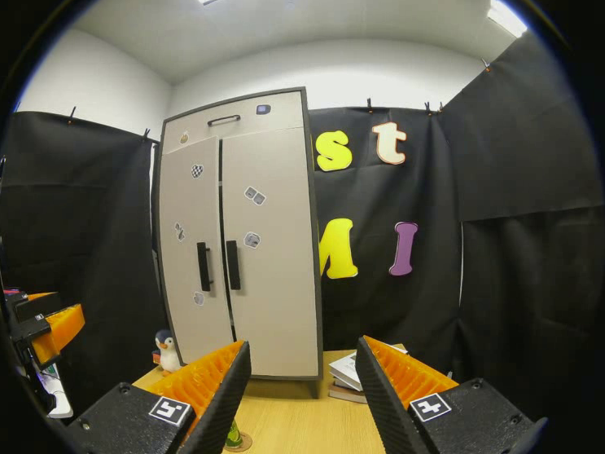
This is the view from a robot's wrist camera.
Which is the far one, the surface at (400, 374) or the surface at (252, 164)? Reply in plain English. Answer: Out of the surface at (400, 374) and the surface at (252, 164), the one further from the camera is the surface at (252, 164).
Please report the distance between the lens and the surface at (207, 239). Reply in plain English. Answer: The distance between the camera and the surface at (207, 239) comes out to 65.2cm.
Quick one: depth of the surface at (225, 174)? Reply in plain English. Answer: The surface at (225, 174) is at a depth of 65.0cm.
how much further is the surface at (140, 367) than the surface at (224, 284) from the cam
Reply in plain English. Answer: Behind the surface at (224, 284), at a greater camera distance, sits the surface at (140, 367), by 17.6cm.
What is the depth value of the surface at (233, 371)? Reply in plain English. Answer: The distance from the camera to the surface at (233, 371) is 10.0cm.
